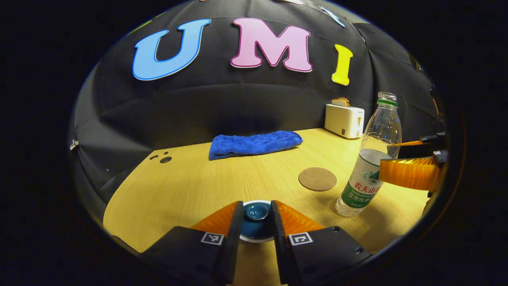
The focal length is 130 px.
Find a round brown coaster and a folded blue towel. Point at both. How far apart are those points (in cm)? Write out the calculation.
Round brown coaster: at (317, 178), depth ≈ 26.2 cm
Folded blue towel: at (254, 145), depth ≈ 47.2 cm
Gap across the image ≈ 17.4 cm
Depth gap = 47.2 − 26.2 = 21.0 cm
Straight-line distance = √(gap across the image² + depth gap²) = √(17.4² + 21.0²) = 27.3 cm
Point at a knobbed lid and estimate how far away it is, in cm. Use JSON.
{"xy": [256, 215], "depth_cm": 12.0}
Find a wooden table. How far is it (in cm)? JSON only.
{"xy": [190, 186], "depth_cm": 26.8}
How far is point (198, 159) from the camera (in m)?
0.41
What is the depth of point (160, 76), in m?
0.30
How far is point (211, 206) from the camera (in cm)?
20.8
